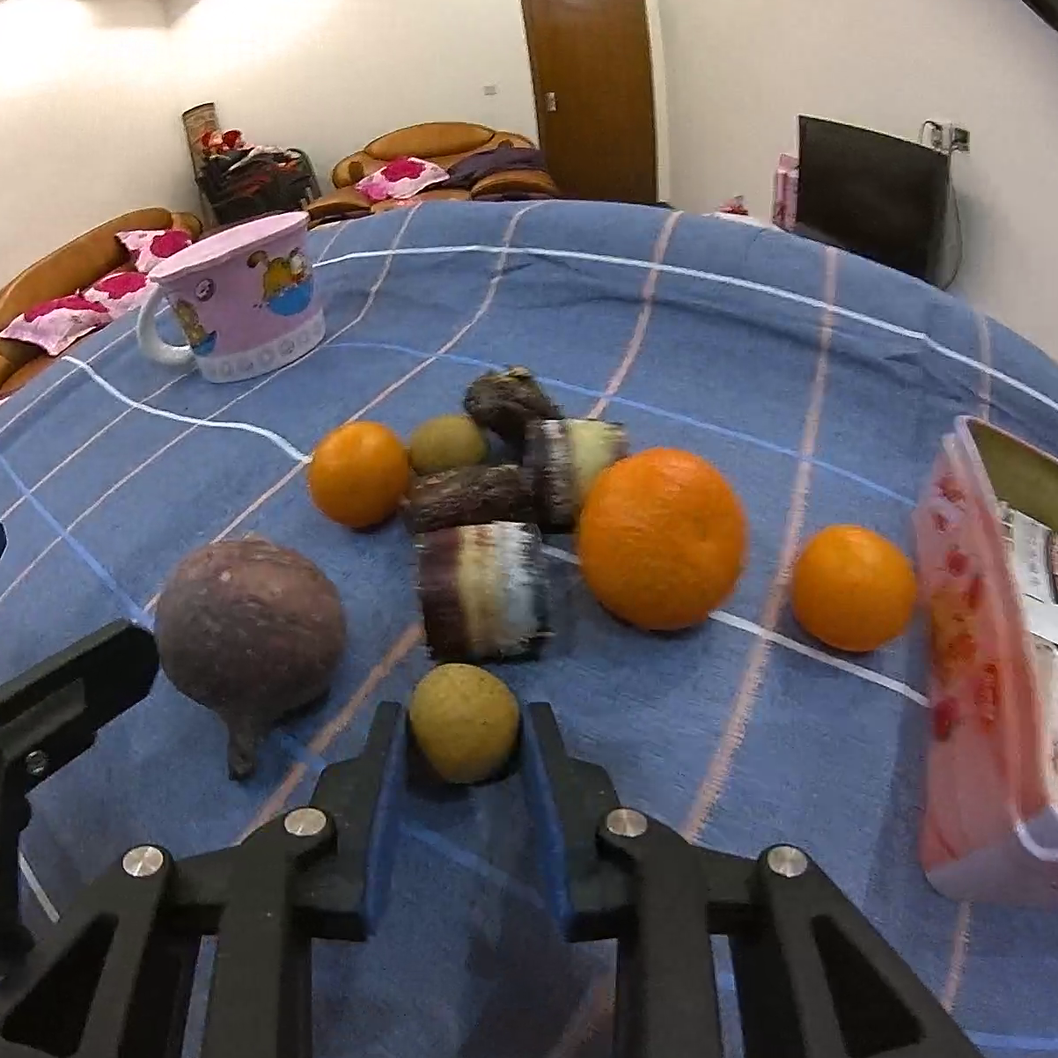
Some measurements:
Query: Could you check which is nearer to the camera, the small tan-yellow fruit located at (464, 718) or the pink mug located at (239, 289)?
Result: small tan-yellow fruit
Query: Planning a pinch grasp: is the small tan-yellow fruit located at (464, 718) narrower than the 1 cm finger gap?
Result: No
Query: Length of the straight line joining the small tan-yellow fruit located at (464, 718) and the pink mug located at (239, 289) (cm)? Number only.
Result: 26.0
